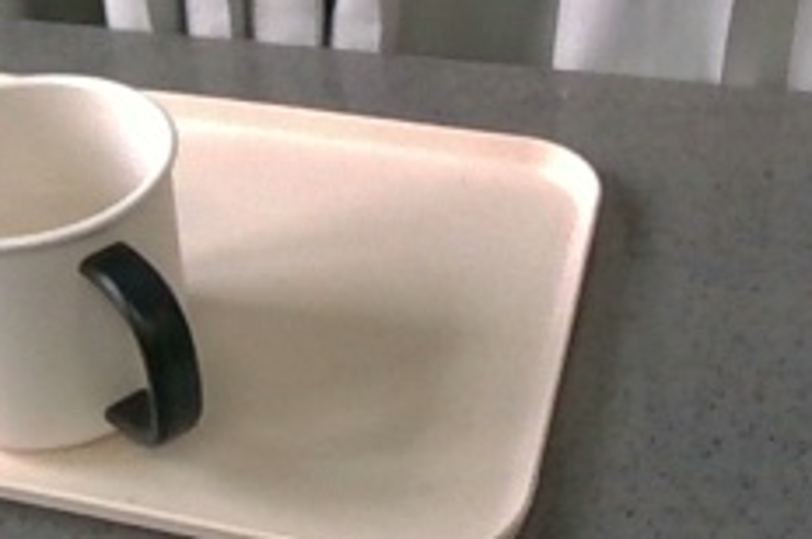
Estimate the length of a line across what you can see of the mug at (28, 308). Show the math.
True span ≈ 11.9 cm
Endpoints: (10, 78), (40, 451)
Span in pixels = √((40 - 10)² + (451 - 78)²) = 374 px
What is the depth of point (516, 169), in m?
0.567
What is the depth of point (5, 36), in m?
0.672
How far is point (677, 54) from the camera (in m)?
0.620
